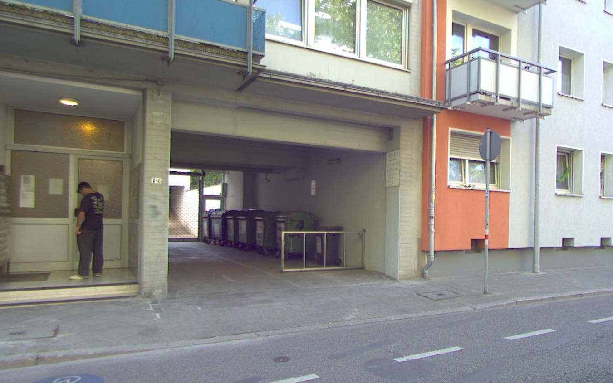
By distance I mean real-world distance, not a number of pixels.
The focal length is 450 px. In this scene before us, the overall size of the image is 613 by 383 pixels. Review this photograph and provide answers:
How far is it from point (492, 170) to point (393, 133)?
331cm

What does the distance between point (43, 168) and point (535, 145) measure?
11.4m

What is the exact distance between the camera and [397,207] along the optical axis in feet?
32.4

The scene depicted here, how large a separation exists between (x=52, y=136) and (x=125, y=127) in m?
1.31

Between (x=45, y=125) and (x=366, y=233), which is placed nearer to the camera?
(x=45, y=125)

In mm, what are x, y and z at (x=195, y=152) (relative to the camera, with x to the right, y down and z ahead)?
(-3130, -1063, 13234)

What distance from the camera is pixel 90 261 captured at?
8.51m

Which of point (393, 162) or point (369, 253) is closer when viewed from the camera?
point (393, 162)

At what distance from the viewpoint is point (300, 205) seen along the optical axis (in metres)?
15.0

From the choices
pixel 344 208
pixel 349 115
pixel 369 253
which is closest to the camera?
pixel 349 115

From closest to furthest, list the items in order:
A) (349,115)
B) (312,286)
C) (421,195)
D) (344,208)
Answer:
1. (312,286)
2. (349,115)
3. (421,195)
4. (344,208)

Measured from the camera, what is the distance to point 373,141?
1035 cm

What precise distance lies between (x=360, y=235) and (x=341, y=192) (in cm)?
161

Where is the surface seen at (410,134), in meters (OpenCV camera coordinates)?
(2.38, -1.24, 10.08)

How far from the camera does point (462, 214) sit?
10.5 m

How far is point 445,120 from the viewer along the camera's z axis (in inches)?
407

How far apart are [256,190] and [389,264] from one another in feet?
33.0

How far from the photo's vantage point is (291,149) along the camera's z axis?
14.5m

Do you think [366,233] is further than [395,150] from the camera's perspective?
Yes

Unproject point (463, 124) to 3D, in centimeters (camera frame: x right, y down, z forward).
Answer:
(379, -155, 1056)

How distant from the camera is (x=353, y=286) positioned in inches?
342

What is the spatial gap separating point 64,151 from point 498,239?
10.1 meters

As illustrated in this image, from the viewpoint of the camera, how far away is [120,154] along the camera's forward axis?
990cm
